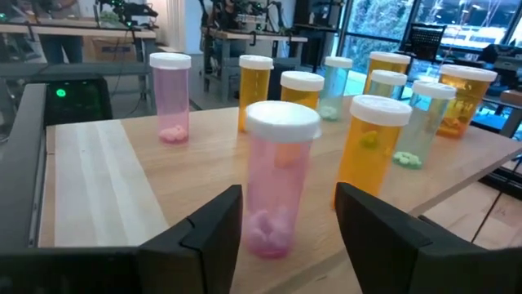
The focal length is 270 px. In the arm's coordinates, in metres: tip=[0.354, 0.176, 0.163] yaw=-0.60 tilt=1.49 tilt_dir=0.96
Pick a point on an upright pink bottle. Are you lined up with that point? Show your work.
Upright pink bottle: pixel (280, 176)
Going straight down, the gripper lands at: (288, 195)
Error right in the picture ≈ -0.005 m
Error up in the picture ≈ -0.002 m
Picture right, in the arm's axes = (cos(yaw), sin(yaw)) = (cos(-0.60), sin(-0.60)) = (0.825, -0.565)
Picture up, in the arm's axes = (-sin(yaw), cos(yaw)) = (0.565, 0.825)
Move = error right · picture right + error up · picture up = -0.005 · (0.825, -0.565) + (-0.002) · (0.565, 0.825) = (-0.005, 0.001) m
Goal = tip + move = (0.354, 0.176) + (-0.005, 0.001) = (0.349, 0.177) m
Length of the move = √((-0.005)² + 0.001²) = 0.005 m
Lined up (within 0.02 m)? 0.005 < 0.02, so yes
